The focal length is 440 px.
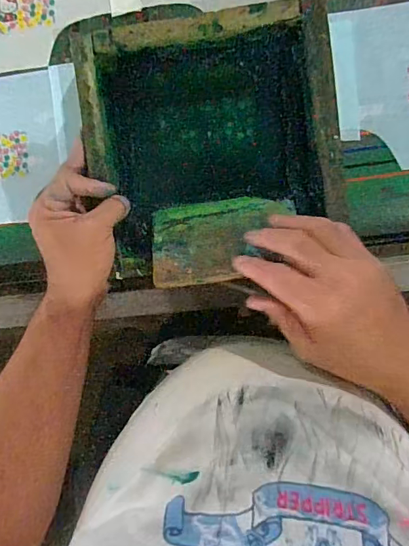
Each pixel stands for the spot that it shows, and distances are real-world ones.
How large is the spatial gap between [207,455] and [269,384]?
75 mm

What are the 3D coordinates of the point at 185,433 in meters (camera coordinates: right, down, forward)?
(-0.014, 0.115, 0.325)

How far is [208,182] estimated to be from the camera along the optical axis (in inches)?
18.32

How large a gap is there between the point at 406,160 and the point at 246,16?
21.6cm

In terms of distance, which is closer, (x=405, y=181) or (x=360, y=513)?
(x=360, y=513)

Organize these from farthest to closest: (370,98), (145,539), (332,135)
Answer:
(370,98) → (332,135) → (145,539)

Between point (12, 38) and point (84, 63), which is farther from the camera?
point (12, 38)

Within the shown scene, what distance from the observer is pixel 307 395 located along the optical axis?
1.129 feet

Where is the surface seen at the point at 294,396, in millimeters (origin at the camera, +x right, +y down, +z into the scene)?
(68, 92, 341)

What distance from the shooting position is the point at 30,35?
476 mm

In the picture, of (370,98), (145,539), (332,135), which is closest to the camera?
(145,539)

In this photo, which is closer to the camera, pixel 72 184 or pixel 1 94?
pixel 72 184

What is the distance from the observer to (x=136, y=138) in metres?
0.446

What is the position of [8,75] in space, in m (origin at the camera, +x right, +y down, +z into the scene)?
(-0.226, -0.228, 0.486)

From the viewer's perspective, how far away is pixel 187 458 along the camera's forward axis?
12.33 inches

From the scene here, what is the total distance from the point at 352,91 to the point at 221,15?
0.509 ft

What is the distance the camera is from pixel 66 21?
18.61 inches

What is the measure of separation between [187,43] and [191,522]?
0.407m

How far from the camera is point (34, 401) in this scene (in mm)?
389

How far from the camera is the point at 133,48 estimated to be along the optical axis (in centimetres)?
42.3

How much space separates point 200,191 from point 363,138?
0.582ft

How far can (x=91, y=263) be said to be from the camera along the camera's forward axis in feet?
1.345

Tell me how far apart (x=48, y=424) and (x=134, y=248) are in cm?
18.3
